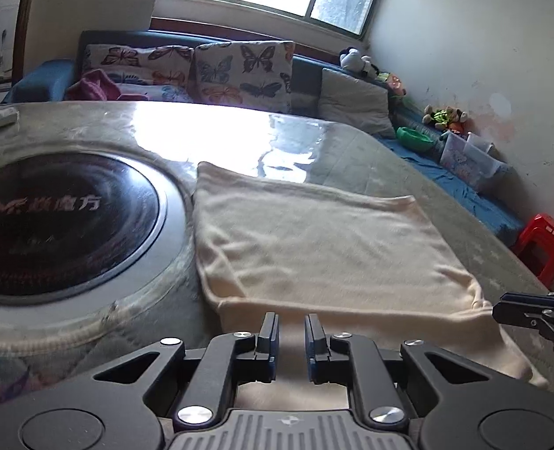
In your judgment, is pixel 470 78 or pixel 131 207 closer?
pixel 131 207

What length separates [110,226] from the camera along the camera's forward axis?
255mm

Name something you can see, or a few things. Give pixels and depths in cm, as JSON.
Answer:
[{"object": "red stool", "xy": [545, 245], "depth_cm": 133.1}, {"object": "round black induction plate", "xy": [47, 217], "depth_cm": 23.8}, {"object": "cream garment", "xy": [324, 247], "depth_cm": 29.6}]

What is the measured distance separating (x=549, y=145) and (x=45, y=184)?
2338mm

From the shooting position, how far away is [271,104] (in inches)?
74.90

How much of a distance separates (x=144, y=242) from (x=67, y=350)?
0.116m

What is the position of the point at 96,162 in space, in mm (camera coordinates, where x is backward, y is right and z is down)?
(-330, -206, -73)

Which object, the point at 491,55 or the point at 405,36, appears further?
the point at 405,36

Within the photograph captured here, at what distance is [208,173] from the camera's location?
0.337m

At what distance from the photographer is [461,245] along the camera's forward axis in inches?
15.56

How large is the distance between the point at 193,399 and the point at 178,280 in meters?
0.165

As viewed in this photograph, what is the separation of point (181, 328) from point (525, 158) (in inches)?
89.98

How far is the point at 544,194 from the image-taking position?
1550 millimetres

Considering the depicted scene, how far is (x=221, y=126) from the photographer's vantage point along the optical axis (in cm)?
51.2

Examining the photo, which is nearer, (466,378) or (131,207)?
(466,378)

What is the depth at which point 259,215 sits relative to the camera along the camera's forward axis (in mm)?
309

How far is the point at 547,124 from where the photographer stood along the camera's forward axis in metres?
1.482

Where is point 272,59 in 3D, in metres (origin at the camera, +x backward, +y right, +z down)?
(-1.815, -0.038, -1.010)
